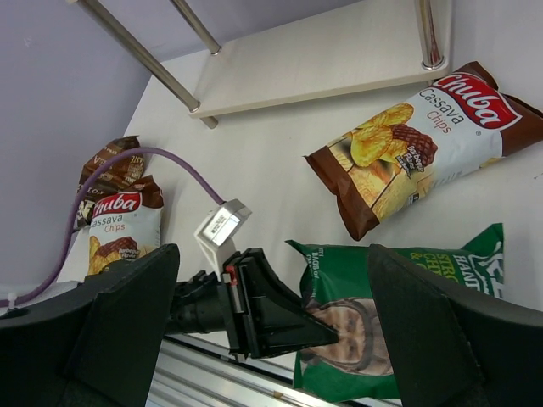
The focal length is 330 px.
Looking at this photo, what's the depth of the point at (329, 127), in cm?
59.0 centimeters.

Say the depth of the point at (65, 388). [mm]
71 millimeters.

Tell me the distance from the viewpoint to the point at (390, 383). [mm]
306 millimeters.

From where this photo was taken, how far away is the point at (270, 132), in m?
0.656 meters.

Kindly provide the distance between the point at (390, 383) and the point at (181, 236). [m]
0.466 meters.

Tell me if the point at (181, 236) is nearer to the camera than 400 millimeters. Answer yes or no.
No.

